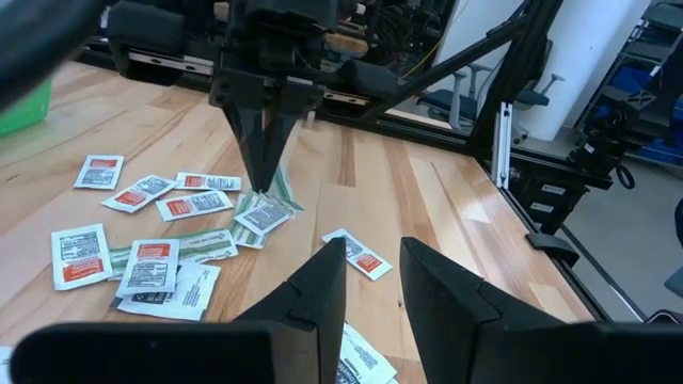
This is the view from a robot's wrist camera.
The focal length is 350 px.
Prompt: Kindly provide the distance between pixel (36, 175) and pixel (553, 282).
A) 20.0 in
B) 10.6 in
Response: A

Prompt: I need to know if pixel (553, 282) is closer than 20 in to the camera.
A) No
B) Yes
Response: B

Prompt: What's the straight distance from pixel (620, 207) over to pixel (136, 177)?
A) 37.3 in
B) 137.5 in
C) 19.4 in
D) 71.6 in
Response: B

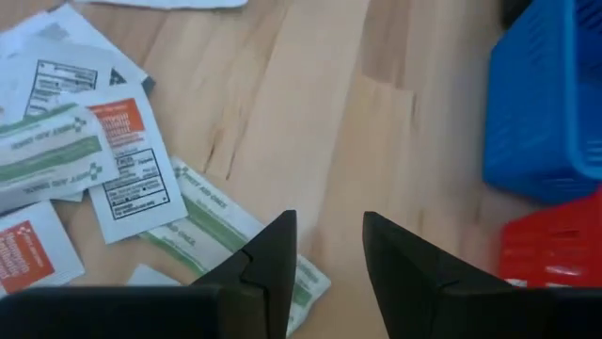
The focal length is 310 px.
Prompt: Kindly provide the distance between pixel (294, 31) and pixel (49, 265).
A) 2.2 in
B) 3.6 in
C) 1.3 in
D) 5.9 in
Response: D

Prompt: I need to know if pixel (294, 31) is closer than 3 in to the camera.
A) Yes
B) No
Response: B

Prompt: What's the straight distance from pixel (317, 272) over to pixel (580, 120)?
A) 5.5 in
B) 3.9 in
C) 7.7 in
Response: C

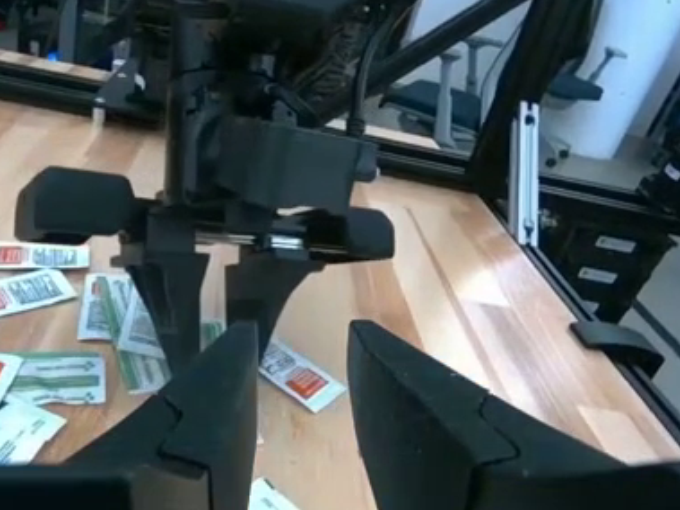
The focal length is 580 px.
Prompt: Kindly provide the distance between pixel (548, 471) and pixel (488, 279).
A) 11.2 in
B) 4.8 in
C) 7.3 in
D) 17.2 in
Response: D

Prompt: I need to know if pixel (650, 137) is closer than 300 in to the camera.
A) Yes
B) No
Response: A

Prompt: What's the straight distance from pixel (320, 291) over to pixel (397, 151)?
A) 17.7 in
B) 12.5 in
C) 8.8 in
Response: B

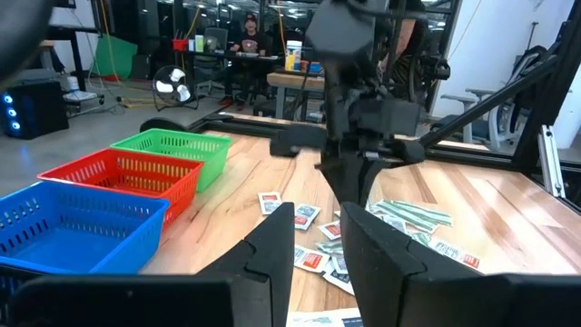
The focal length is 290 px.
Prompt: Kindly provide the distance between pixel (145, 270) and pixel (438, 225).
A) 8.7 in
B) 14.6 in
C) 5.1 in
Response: B

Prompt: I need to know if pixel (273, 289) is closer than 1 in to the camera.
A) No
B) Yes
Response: A

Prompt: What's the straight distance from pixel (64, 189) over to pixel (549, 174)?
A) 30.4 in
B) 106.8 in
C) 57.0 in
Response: A

